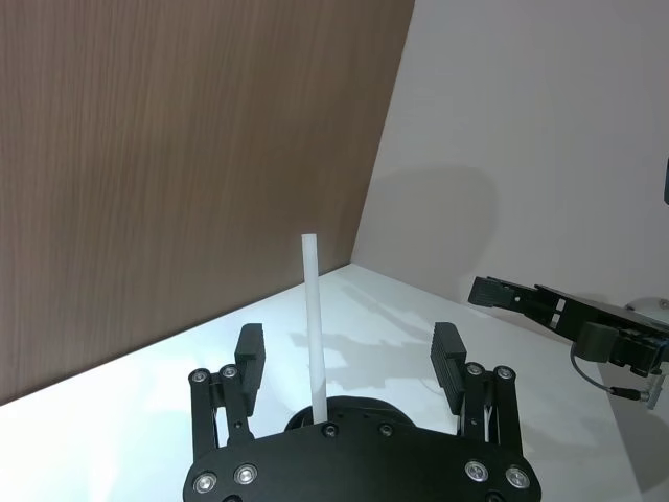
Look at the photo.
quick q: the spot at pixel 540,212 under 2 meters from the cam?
yes
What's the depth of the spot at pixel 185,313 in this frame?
0.491 meters
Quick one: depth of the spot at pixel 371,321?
0.651 meters
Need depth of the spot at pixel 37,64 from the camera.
0.271 meters
